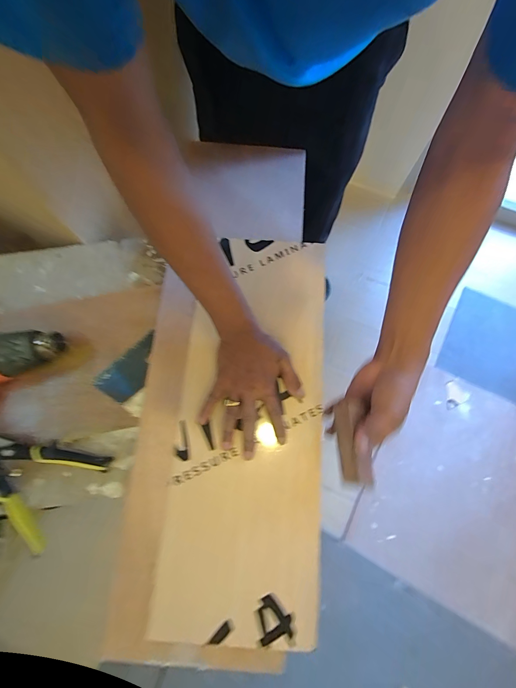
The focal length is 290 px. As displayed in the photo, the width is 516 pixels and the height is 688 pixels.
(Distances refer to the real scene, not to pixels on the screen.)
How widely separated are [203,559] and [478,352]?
1189 mm

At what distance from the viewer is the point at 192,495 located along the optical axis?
1.349ft

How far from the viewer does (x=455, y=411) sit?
104.1 centimetres

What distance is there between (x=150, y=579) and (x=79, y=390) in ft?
0.93

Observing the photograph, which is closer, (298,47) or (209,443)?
(298,47)

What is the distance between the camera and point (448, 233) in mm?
334

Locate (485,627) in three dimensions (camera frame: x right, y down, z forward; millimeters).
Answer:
(663, 827, 857)

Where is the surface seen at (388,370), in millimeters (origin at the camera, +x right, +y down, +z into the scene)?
(171, 35, 387)

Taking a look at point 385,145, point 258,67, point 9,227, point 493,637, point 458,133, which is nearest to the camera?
point 458,133

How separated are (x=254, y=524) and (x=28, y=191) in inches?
36.29

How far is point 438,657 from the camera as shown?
83.4cm

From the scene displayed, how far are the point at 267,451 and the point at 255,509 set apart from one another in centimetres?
7.7

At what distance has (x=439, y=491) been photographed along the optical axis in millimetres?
976

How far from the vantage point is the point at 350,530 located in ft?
3.10

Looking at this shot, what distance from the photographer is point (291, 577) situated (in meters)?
0.38

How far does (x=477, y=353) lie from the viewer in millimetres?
1115

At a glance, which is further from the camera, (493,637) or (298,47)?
(493,637)

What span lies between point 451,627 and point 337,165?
128.0 centimetres

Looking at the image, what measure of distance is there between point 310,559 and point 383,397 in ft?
0.76

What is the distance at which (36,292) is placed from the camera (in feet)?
1.75

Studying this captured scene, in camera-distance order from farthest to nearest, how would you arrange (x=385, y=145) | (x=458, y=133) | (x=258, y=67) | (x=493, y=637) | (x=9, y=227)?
1. (x=385, y=145)
2. (x=493, y=637)
3. (x=9, y=227)
4. (x=258, y=67)
5. (x=458, y=133)

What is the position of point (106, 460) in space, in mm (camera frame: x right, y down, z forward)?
(-233, 180, 452)
